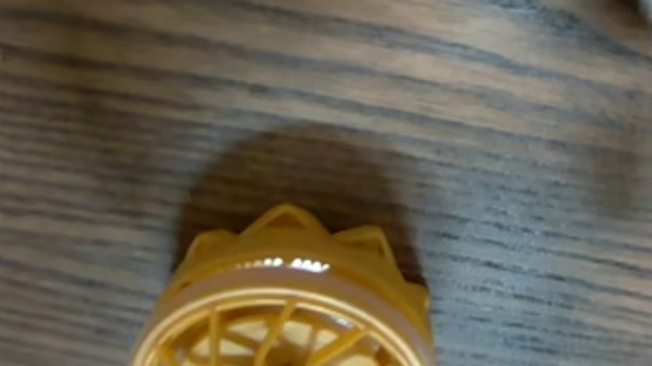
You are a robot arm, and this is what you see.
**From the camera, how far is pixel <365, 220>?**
Pixel <365, 220> sits about 11.5 cm away.

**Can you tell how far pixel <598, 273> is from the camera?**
It's 11.6 cm away.

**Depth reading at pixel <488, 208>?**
Its depth is about 11.1 cm.

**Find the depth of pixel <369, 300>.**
It's about 9.6 cm away.

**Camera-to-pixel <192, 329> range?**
10.1 cm or so.

